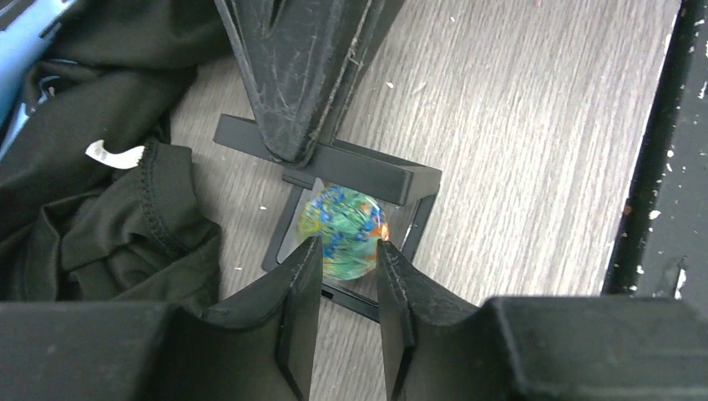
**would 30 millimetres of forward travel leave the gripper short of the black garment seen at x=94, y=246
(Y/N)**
N

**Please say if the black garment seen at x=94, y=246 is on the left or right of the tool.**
left

